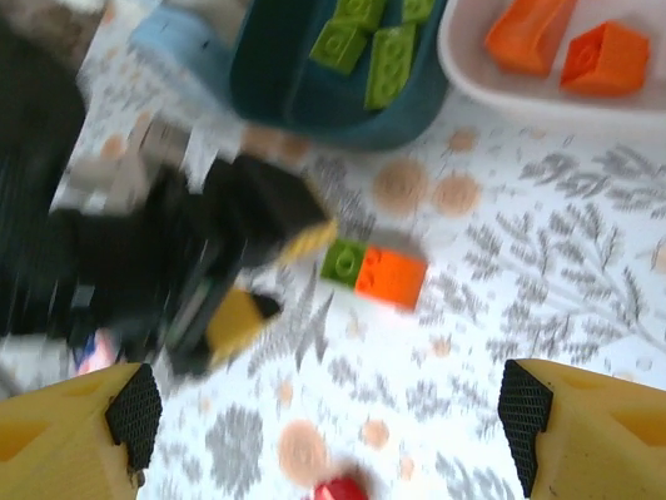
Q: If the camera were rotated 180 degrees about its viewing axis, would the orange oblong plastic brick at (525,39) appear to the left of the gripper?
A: Yes.
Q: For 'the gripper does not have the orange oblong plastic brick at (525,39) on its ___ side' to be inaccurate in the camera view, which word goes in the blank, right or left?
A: Right.
